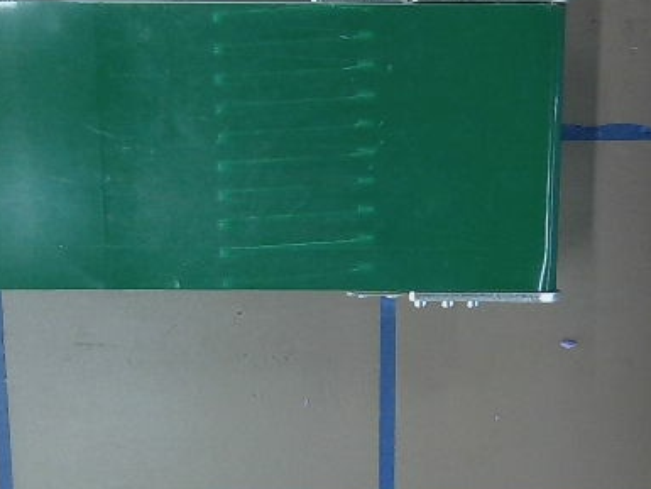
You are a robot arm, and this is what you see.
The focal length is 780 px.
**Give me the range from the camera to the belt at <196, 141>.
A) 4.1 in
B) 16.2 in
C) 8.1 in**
B)

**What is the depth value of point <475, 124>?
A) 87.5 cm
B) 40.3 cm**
B)

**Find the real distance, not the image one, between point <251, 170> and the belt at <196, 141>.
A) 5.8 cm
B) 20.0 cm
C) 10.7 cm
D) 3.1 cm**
D)

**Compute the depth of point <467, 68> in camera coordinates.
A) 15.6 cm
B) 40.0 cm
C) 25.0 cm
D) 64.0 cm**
B)

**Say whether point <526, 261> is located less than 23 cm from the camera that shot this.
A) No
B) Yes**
A)

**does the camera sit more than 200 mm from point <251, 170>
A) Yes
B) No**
A)

